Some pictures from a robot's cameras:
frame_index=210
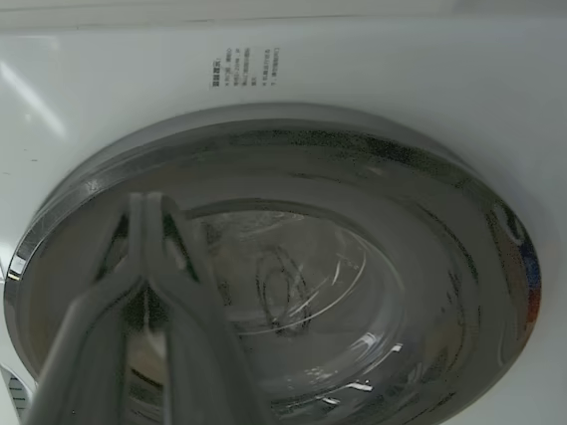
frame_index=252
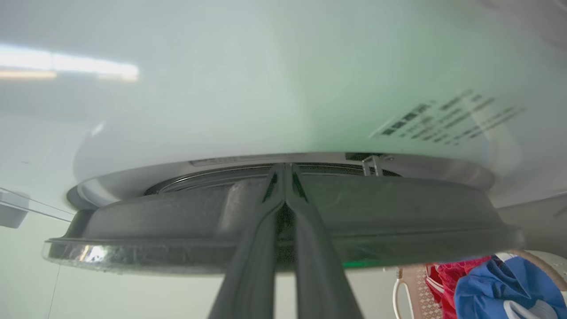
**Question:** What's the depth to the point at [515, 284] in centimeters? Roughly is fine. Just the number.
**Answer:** 33

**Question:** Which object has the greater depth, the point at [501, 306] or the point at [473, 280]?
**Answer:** point at [473, 280]

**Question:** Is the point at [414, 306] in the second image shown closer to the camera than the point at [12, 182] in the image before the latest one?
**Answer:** No

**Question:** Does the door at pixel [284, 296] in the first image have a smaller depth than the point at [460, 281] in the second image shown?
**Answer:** No

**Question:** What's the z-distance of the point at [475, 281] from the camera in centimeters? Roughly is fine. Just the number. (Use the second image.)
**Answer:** 38

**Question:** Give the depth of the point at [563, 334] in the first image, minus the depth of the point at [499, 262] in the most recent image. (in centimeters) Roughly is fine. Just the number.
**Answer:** 24

